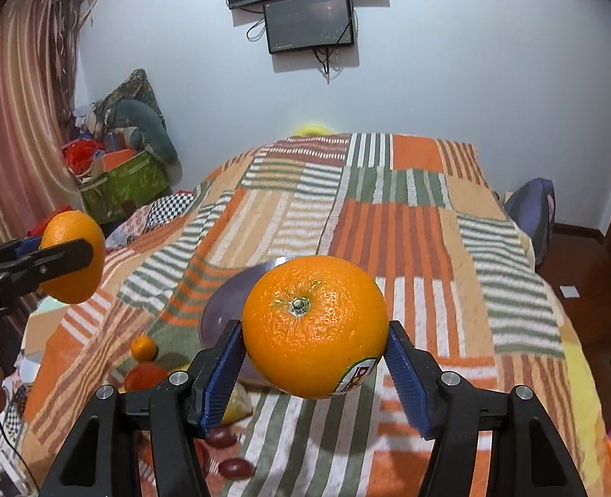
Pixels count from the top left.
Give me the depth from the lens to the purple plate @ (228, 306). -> 12.3 inches
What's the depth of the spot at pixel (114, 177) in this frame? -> 44.8 inches
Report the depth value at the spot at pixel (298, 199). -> 19.4 inches
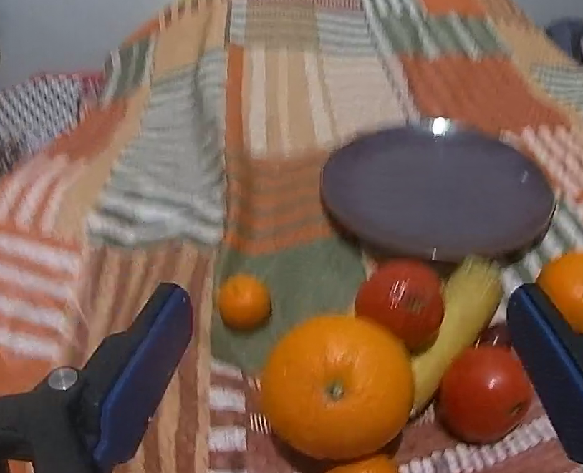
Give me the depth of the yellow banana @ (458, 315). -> 9.2 inches
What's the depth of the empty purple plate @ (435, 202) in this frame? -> 13.5 inches
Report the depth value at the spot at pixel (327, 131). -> 17.1 inches
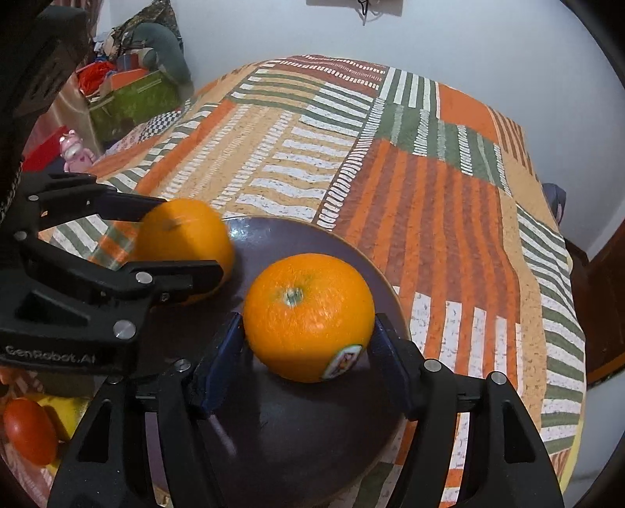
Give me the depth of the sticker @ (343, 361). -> 3.7 inches
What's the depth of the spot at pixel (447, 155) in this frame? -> 9.5 inches
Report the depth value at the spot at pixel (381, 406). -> 3.9 inches
